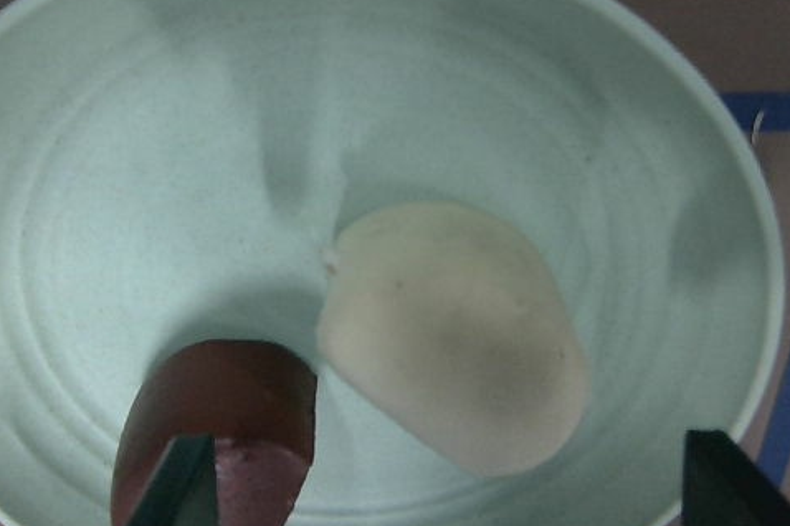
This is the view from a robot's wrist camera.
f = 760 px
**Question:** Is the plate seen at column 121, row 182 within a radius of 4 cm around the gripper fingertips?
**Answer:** no

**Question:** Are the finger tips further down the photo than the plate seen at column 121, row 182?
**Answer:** yes

